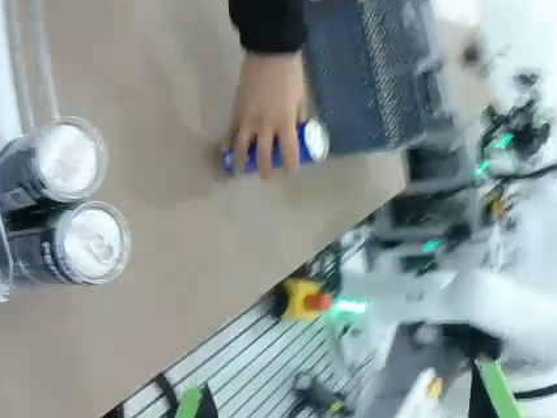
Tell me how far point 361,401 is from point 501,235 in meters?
1.913

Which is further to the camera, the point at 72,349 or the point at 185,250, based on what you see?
the point at 185,250

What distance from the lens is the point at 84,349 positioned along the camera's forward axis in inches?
16.91

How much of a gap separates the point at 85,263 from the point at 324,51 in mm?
634

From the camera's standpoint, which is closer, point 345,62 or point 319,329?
point 345,62

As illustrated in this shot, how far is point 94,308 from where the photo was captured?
1.470 ft

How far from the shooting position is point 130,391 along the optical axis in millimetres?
466

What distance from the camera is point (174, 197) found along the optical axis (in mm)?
551

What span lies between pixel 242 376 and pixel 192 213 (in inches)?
14.97

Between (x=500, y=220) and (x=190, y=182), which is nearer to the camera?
(x=190, y=182)

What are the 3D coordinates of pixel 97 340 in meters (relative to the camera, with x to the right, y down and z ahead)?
(-0.186, 0.128, 0.444)

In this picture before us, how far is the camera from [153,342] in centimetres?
50.3

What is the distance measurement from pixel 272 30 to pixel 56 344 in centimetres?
40.0

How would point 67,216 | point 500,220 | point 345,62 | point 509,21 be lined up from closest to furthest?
1. point 67,216
2. point 345,62
3. point 500,220
4. point 509,21

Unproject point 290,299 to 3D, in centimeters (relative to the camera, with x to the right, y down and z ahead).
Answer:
(2.2, 17.2, 88.4)

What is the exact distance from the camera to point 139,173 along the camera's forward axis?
513 mm

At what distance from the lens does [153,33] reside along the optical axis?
1.769 feet

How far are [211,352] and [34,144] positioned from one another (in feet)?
1.847

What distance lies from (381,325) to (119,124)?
0.764 m

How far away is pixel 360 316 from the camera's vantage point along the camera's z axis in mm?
1025

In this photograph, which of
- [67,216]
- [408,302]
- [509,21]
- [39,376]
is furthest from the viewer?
[509,21]

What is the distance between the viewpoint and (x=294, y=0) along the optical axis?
0.497 m

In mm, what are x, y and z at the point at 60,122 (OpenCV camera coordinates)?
(-142, -58, 284)
